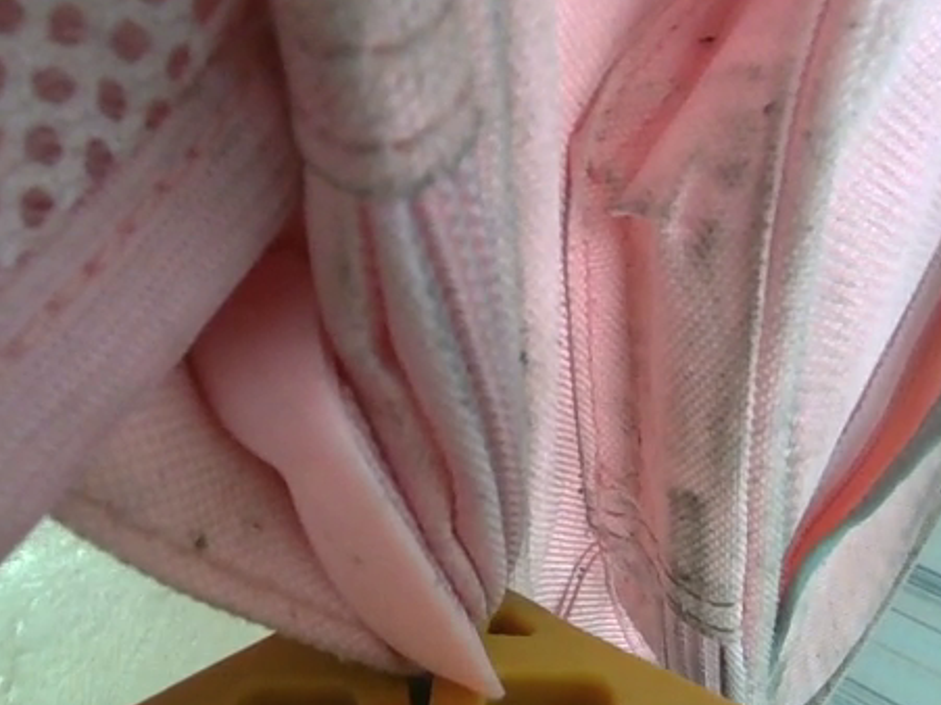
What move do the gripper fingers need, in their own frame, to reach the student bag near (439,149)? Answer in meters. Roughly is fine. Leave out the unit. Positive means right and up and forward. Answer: [+0.00, +0.06, -0.01]
